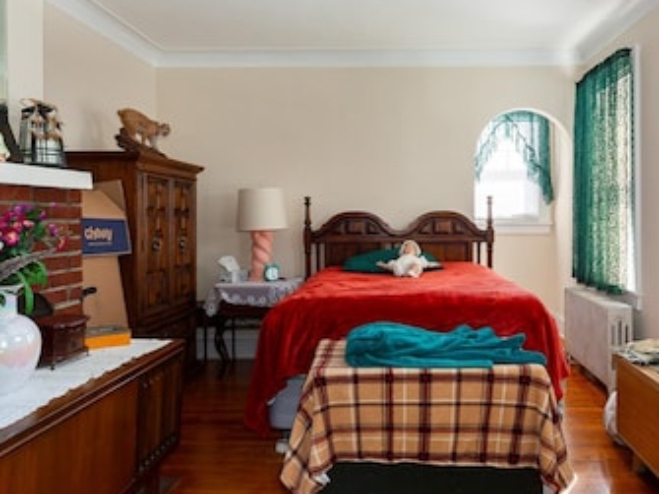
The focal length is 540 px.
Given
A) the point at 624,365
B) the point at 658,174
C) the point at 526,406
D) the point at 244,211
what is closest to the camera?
the point at 526,406

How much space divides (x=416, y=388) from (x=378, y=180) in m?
2.96

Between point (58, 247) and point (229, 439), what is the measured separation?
56.6 inches

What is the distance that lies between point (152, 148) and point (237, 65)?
121cm

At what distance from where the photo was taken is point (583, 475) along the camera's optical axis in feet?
8.06

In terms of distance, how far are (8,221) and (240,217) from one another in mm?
2791

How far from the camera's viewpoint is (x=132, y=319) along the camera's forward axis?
3.69m

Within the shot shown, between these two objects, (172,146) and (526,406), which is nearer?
(526,406)

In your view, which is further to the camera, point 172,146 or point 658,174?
point 172,146

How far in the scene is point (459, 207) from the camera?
4700mm

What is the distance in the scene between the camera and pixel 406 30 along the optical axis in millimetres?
4086

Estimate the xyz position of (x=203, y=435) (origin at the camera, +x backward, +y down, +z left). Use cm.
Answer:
(-320, 105, 68)

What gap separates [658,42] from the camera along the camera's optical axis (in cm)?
296

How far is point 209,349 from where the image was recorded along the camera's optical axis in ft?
16.4

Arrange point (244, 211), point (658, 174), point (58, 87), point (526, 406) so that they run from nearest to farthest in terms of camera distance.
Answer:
point (526, 406) → point (658, 174) → point (58, 87) → point (244, 211)

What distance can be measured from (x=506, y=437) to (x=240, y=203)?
3085 mm

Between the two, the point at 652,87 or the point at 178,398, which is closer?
the point at 178,398

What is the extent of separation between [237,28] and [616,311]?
11.4 ft

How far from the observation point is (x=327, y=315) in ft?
9.94

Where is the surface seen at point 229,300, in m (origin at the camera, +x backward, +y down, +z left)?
(-4.31, 0.40, 0.74)

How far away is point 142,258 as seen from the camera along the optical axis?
3.76m

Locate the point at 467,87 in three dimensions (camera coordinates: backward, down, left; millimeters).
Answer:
(-4598, -1431, -1246)

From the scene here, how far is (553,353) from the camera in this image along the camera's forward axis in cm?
281
